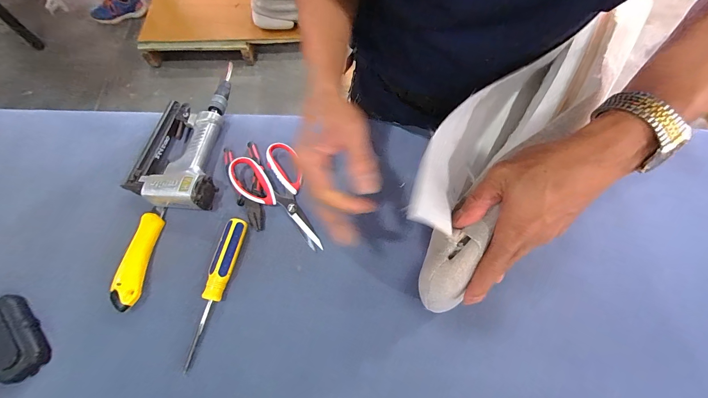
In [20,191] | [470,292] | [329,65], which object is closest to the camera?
[470,292]

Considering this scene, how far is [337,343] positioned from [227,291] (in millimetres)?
165

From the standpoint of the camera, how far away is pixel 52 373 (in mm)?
374

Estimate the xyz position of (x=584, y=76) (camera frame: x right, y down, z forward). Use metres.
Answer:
(0.237, -0.125, 0.314)

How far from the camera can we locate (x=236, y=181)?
469 mm

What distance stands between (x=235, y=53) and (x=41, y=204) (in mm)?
1248

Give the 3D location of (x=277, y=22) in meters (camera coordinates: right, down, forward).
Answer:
(-0.361, -0.836, 1.441)

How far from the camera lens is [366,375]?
1.258 ft

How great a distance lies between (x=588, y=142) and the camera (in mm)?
223

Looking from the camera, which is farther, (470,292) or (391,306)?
(391,306)

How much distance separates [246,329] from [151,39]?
169.2 cm

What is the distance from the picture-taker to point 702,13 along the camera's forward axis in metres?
0.211

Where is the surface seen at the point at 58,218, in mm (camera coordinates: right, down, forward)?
(-461, 30, 472)

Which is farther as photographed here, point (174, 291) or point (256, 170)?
point (256, 170)

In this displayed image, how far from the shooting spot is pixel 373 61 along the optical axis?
396 millimetres

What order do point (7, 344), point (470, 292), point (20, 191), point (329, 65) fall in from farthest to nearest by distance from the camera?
point (20, 191) → point (7, 344) → point (329, 65) → point (470, 292)

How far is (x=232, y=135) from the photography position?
1.727 ft

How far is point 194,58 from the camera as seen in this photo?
4.912 ft

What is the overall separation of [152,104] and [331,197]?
1.560 metres

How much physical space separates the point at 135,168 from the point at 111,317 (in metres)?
0.213

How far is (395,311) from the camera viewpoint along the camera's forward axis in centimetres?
41.5

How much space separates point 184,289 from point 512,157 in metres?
0.432
